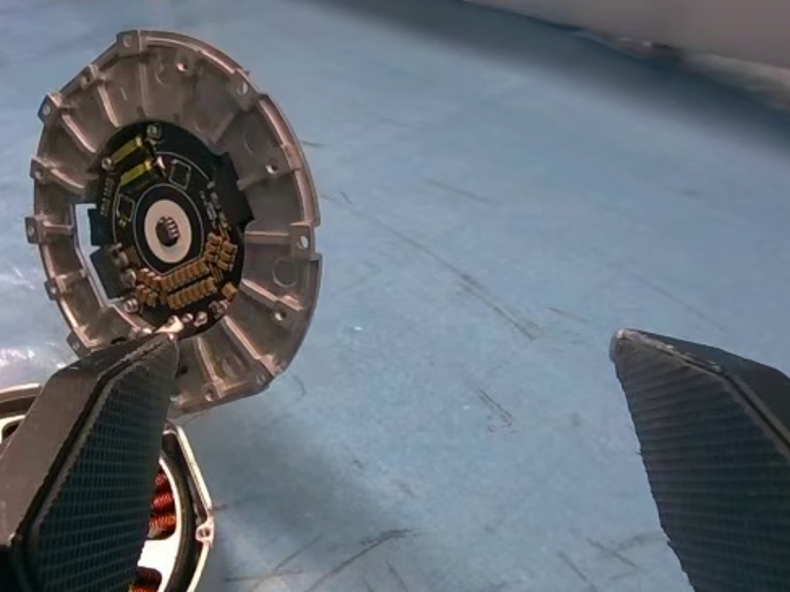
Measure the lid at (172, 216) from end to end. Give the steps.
Real size ≈ 9.0 cm
Endpoints: (115, 44), (233, 398)
Size in pixels = √((233 − 115)² + (398 − 44)²) = 373 px
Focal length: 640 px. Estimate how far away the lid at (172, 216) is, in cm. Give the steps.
Distance = focal length × real size ÷ size in pixels = 640 × 9.0 ÷ 373 = 15.4 cm
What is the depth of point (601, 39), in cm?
55.8
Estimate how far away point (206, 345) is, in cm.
16.1
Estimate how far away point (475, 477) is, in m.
0.194
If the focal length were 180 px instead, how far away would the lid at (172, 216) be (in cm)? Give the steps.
Distance = focal length × real size ÷ size in pixels = 180 × 9.0 ÷ 373 = 4.3 cm
